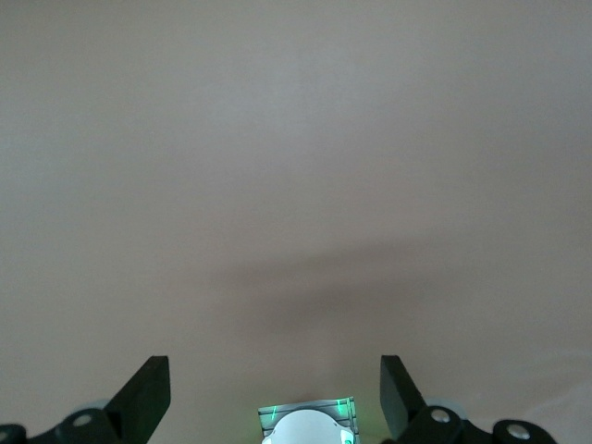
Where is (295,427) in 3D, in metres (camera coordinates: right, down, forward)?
(-0.006, 0.388, 0.685)

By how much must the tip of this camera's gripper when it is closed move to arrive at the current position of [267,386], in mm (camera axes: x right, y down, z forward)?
(-52, 258, 550)

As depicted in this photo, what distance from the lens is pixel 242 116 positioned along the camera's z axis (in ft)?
2.007

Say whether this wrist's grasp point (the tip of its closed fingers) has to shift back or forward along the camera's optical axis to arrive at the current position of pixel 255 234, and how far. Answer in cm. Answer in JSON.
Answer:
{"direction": "forward", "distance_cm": 48.8}

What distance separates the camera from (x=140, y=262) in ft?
2.191

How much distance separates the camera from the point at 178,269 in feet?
2.195

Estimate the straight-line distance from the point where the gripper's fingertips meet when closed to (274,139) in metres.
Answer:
0.502

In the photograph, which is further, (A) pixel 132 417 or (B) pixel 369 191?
(B) pixel 369 191

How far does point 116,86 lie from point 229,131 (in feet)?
0.680

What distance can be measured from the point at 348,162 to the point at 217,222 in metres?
0.256

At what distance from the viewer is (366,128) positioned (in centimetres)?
61.1

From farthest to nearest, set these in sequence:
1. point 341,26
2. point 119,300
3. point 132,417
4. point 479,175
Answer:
point 119,300, point 479,175, point 341,26, point 132,417

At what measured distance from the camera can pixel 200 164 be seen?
2.065 feet

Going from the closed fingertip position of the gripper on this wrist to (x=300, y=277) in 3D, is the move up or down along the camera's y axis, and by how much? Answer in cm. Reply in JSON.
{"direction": "down", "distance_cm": 3.2}

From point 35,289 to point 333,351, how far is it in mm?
586

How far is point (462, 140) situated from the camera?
2.007 feet

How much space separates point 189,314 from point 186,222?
7.06 inches

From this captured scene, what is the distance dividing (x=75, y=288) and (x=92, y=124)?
1.017 feet

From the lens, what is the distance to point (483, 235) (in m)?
0.644

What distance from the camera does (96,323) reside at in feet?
2.280

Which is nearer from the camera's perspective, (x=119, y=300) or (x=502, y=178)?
(x=502, y=178)

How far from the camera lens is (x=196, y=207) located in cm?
64.5

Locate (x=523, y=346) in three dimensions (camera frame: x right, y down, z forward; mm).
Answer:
(433, 232, 685)

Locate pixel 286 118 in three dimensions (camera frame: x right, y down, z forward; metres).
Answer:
(-0.021, -0.183, 0.611)

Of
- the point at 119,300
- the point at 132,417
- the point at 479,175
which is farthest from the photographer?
the point at 119,300

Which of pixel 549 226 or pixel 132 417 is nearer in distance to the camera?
pixel 132 417

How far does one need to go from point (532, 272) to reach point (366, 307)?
0.311 metres
